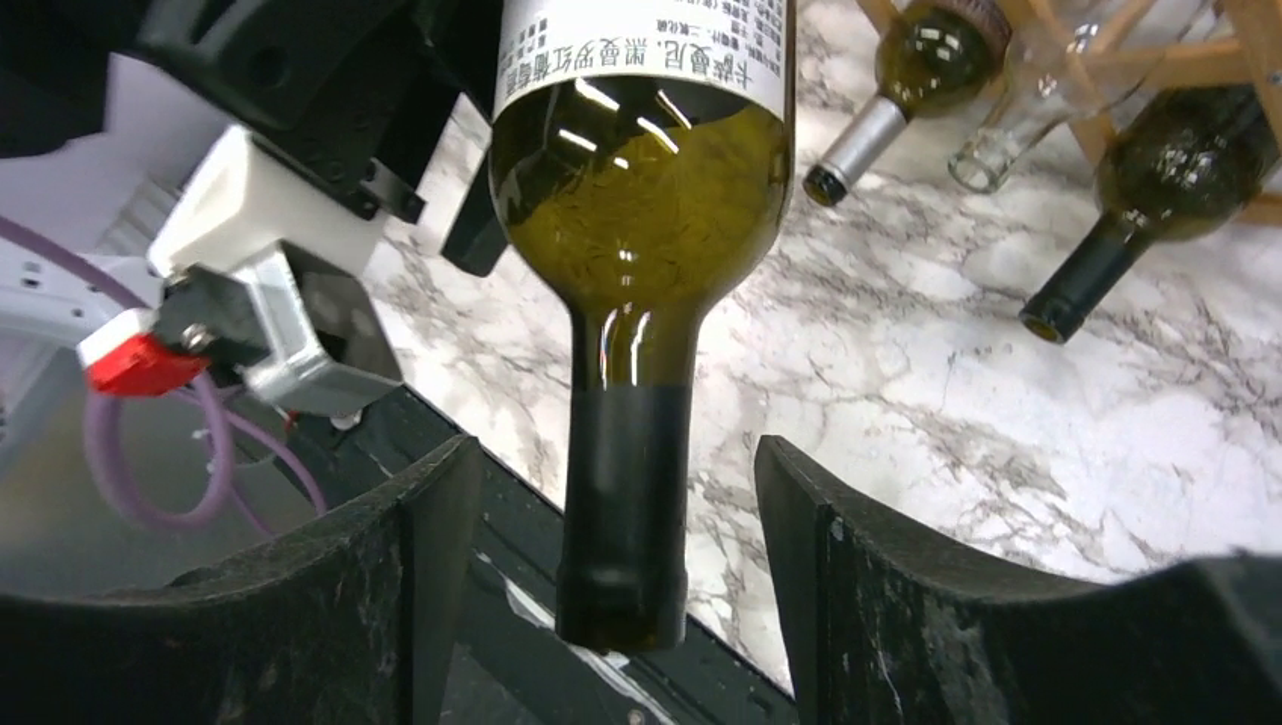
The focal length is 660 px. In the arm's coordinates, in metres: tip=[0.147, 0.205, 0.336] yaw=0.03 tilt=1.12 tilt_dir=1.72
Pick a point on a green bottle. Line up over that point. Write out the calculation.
Green bottle: pixel (1190, 159)
Spot straight below the gripper: (621, 449)
Error right in the image ≈ 0.242 m
Error up in the image ≈ 0.165 m
Image right, in the arm's axes = (cos(yaw), sin(yaw)) = (cos(0.03), sin(0.03)) = (1.000, 0.030)
Image up, in the arm's axes = (-sin(yaw), cos(yaw)) = (-0.030, 1.000)
Move = error right × image right + error up × image up = 0.242 × (1.000, 0.030) + 0.165 × (-0.030, 1.000) = (0.237, 0.172) m
New position = tip + move = (0.147, 0.205) + (0.237, 0.172) = (0.384, 0.377) m
Distance to move = √(0.237² + 0.172²) = 0.293 m
Lined up to begin with (within 0.02 m)? 0.293 ≥ 0.02, so no
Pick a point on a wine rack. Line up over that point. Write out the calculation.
Wine rack: pixel (1240, 59)
Spot straight below the gripper: (621, 449)
Error right in the image ≈ 0.247 m
Error up in the image ≈ 0.191 m
Image right, in the arm's axes = (cos(yaw), sin(yaw)) = (cos(0.03), sin(0.03)) = (1.000, 0.030)
Image up, in the arm's axes = (-sin(yaw), cos(yaw)) = (-0.030, 1.000)
Move = error right × image right + error up × image up = 0.247 × (1.000, 0.030) + 0.191 × (-0.030, 1.000) = (0.241, 0.198) m
New position = tip + move = (0.147, 0.205) + (0.241, 0.198) = (0.388, 0.403) m
Distance to move = √(0.241² + 0.198²) = 0.312 m
Lined up to begin with (within 0.02 m)? 0.312 ≥ 0.02, so no
